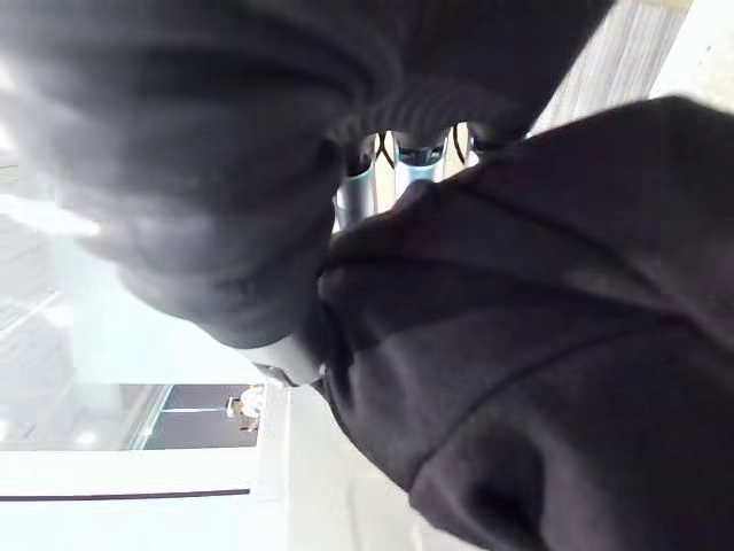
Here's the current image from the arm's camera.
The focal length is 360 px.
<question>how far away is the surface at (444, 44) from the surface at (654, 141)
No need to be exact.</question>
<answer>0.06 m</answer>
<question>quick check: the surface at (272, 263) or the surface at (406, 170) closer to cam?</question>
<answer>the surface at (272, 263)</answer>
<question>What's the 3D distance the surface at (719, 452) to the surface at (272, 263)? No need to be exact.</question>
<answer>0.09 m</answer>
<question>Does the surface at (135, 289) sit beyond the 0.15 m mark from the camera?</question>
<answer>no</answer>
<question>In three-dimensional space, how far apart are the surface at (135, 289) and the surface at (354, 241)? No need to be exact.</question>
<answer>0.06 m</answer>
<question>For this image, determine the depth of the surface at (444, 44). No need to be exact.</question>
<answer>0.06 m</answer>
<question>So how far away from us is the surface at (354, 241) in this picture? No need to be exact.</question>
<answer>0.11 m</answer>
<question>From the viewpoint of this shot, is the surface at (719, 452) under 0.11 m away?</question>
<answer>yes</answer>
